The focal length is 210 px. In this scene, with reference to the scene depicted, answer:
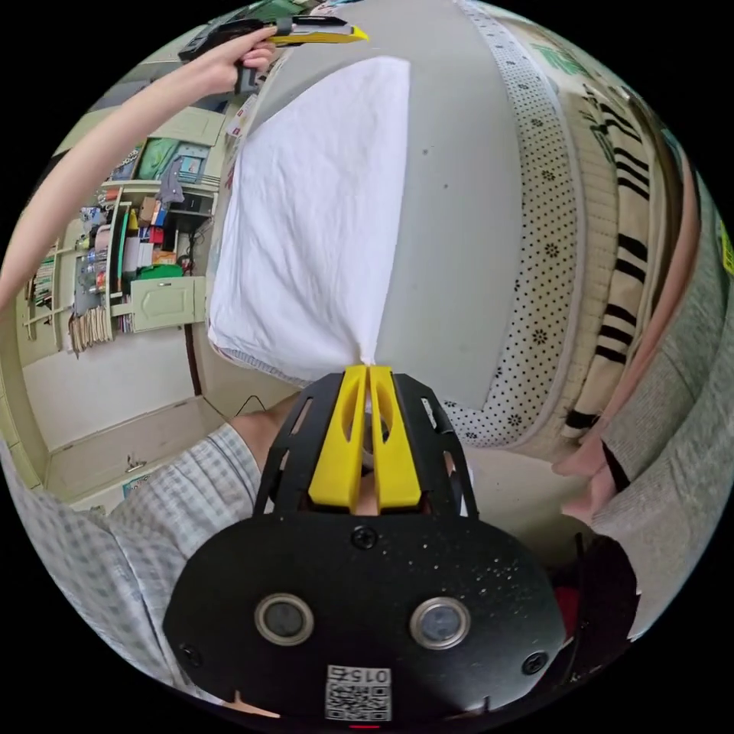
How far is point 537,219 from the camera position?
98 millimetres

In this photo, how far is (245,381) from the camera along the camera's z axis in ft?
4.45

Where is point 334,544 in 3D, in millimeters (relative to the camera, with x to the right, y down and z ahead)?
(-9, 41, 43)

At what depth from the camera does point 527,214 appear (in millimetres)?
101

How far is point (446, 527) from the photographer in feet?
0.15

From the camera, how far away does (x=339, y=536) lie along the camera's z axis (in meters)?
0.04

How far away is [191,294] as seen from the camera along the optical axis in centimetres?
133.4

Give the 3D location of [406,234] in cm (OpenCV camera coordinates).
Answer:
(3.0, -11.5, 15.4)

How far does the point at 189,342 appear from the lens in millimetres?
1828

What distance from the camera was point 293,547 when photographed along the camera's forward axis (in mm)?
41

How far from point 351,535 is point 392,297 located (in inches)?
6.77

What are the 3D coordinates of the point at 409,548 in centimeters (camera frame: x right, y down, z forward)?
(1.0, 4.2, 4.2)

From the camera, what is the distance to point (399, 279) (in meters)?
0.17
